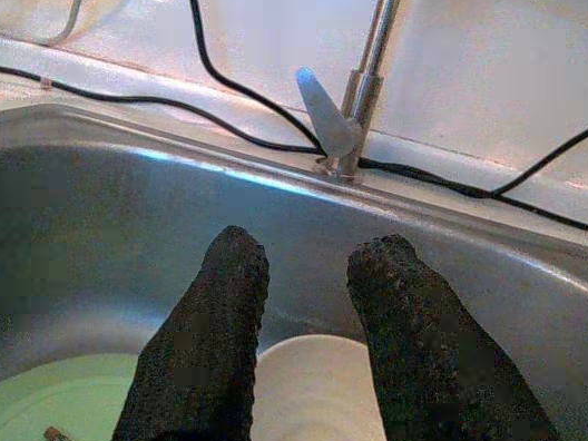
How far into the scene is the white plate at [314, 427], counting from the camera? Answer in a sentence.
The camera is 29.9 cm from the white plate at [314, 427].
Quick one: depth of point [68, 294]? Tell me briefly.
About 35.3 cm from the camera.
Is point [184, 165] at a shallower depth than point [418, 129]? Return a boolean.
true
Point [462, 335] or point [143, 312]: which one is farther away from the camera? Answer in a sentence.
That's point [143, 312].
distance from camera to point [108, 195]? Answer in a sentence.
I'd estimate 34.5 cm.
